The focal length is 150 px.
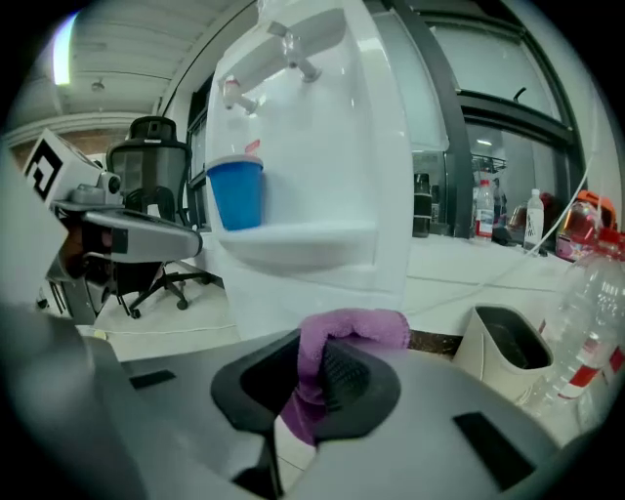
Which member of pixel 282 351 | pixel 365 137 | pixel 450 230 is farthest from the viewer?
pixel 450 230

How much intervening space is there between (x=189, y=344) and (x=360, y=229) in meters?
0.786

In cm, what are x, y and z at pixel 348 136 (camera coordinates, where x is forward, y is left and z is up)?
(11.9, -3.4, 11.7)

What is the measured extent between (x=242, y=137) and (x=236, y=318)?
1.104 ft

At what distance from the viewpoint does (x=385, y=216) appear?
10.5cm

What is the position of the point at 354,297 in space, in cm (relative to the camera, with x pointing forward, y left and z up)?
(13.3, -3.8, -3.9)

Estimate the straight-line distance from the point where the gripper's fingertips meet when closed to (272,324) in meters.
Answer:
0.126

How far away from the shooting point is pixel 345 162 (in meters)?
0.128

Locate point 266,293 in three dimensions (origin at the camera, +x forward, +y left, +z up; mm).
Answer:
(195, 65, -52)

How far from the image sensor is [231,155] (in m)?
0.125

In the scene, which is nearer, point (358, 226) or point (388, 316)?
point (388, 316)

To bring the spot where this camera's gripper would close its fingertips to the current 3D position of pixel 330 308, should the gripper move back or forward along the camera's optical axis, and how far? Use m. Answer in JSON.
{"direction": "forward", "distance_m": 0.043}

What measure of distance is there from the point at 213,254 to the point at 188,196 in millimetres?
1339

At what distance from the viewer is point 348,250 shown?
116mm

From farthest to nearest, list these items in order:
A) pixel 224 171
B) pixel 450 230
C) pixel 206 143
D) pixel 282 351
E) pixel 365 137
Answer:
pixel 450 230
pixel 206 143
pixel 224 171
pixel 365 137
pixel 282 351

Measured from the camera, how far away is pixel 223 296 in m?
0.869

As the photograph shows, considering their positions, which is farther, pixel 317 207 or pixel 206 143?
pixel 206 143

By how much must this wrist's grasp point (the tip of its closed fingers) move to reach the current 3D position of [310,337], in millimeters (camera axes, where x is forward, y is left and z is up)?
(-16, -5, -1)

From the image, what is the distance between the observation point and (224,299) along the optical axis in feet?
2.744

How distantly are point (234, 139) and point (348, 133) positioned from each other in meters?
0.196

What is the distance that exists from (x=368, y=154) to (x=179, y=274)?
4.361 ft

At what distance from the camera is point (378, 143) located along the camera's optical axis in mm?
93

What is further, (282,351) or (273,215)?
(273,215)

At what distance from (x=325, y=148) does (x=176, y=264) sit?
6.688 feet

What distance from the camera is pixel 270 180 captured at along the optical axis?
179 mm

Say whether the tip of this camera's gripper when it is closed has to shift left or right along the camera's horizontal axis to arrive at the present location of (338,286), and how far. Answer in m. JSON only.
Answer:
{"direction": "right", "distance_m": 0.031}

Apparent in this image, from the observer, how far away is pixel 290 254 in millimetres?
134
